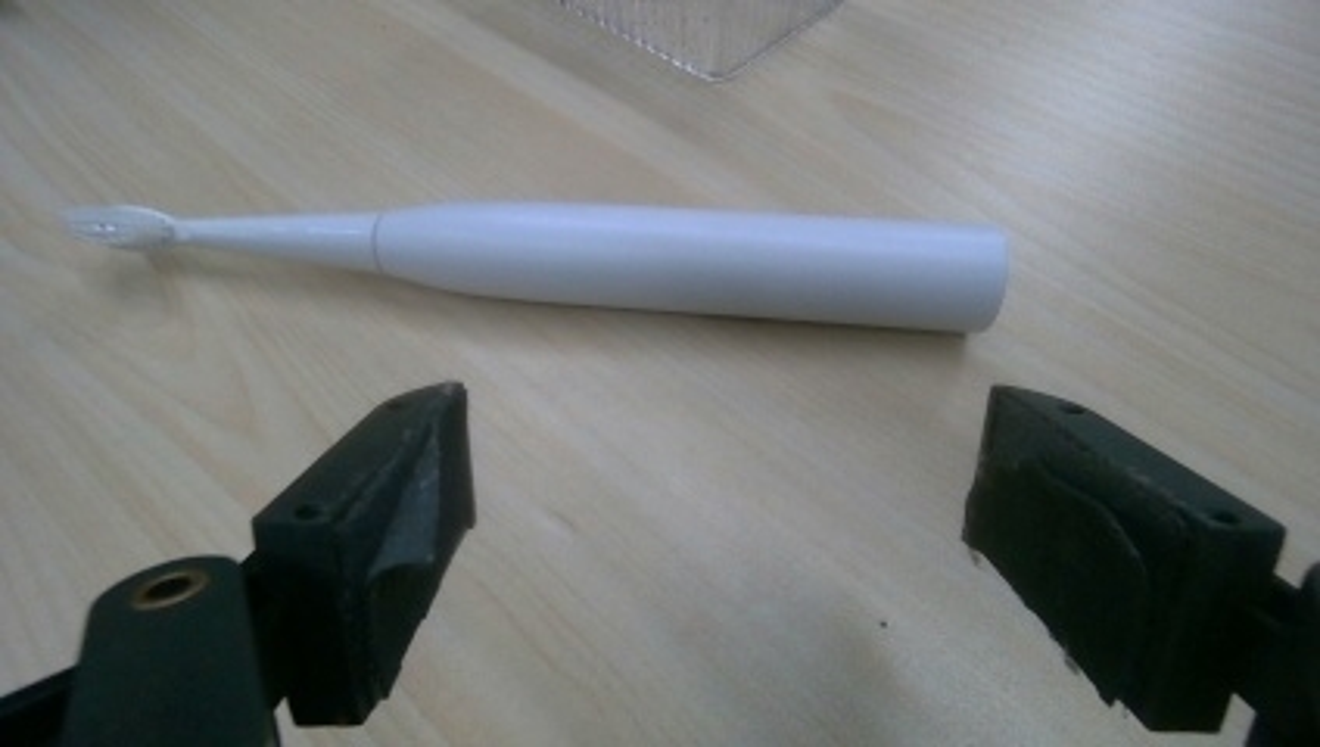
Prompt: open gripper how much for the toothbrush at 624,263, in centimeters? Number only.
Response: 2.4

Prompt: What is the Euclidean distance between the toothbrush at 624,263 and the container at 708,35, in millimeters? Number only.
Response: 99

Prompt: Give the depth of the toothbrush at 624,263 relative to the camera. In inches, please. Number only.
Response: 6.4

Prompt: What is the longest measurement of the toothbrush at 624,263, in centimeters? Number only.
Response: 24.1

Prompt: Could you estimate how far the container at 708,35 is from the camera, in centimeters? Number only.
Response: 21.4

